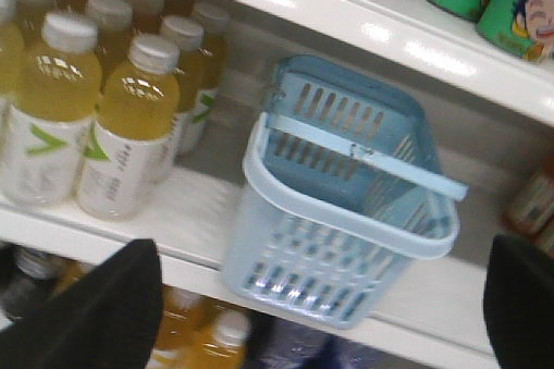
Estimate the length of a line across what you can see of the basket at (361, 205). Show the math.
True size ~ 19.1 cm
Edge pixels: (244, 165), (455, 237)
Apparent size = sqrt((455 - 244)**2 + (237 - 165)**2) = 223 px
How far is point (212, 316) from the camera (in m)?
0.652
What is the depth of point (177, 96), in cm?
49.5
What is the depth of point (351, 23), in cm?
40.0
